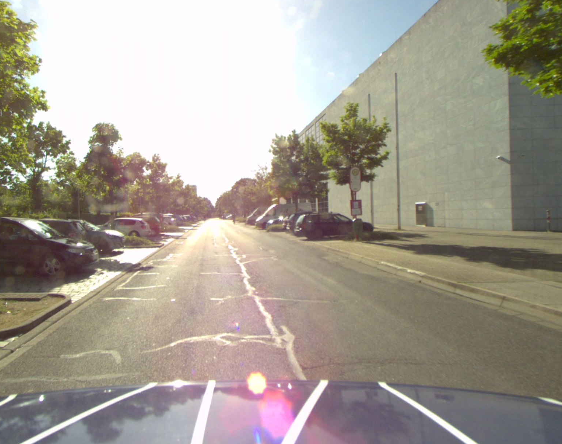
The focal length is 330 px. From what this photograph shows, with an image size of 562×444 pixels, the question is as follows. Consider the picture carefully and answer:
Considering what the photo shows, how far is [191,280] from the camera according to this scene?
26.5 ft

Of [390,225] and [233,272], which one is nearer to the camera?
[233,272]

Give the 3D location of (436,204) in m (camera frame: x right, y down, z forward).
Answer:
(10.37, -1.23, 25.97)

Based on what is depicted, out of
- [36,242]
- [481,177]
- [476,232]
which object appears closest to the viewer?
[36,242]

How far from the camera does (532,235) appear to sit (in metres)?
18.3

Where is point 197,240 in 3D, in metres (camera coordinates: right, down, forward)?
(-5.43, 1.18, 20.40)

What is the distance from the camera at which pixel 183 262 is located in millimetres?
11364

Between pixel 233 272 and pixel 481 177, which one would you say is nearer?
pixel 233 272

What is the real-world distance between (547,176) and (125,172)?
859 inches

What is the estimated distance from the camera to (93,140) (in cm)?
1519

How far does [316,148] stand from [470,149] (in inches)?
426

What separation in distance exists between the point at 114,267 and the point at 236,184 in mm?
63188

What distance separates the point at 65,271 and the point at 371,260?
890cm

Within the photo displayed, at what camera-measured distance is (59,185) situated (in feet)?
78.9

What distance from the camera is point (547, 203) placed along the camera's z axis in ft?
67.7

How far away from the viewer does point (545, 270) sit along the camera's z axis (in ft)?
30.4

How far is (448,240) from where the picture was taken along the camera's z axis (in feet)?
55.9

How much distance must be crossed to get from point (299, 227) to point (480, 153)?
37.7 ft

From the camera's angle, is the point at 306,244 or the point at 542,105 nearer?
the point at 306,244

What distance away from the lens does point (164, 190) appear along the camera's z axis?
90.7 feet

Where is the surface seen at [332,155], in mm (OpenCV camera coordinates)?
(2427, -3443, 17981)

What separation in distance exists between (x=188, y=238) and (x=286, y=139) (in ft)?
37.3

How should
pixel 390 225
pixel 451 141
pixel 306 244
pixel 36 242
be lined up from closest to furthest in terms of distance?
1. pixel 36 242
2. pixel 306 244
3. pixel 451 141
4. pixel 390 225
